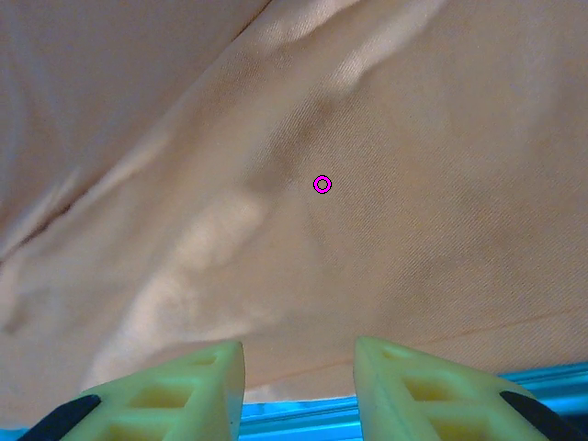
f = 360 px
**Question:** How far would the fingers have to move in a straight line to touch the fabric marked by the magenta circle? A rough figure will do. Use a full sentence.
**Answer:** Measured from the fingertips, the fabric marked by the magenta circle is 5 in away.

